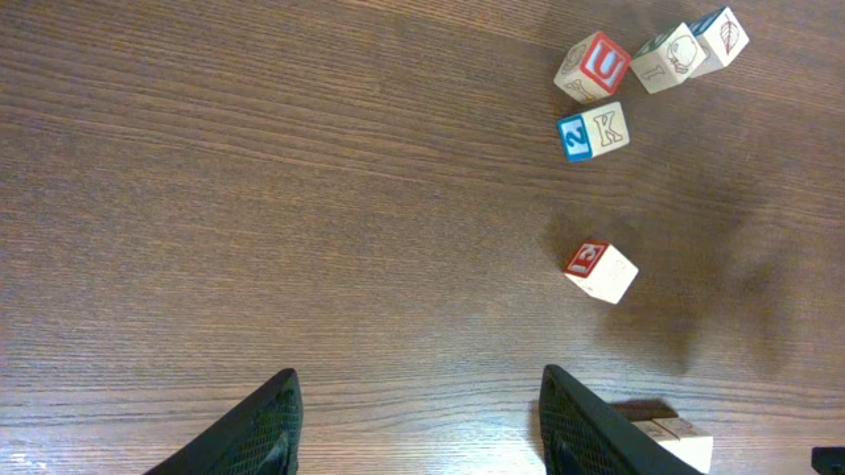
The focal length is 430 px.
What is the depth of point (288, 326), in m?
0.268
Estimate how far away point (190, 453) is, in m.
0.061
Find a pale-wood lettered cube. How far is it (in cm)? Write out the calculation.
Position in the image: (667, 60)
Opposite edges: (653, 38), (681, 81)
Apparent size = √((681 − 653)² + (81 − 38)²) = 51 px
Real size ≈ 3.7 cm
Distance = focal length × real size ÷ apparent size = 430 × 3.7 ÷ 51 = 31.2 cm
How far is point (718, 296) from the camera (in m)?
0.352
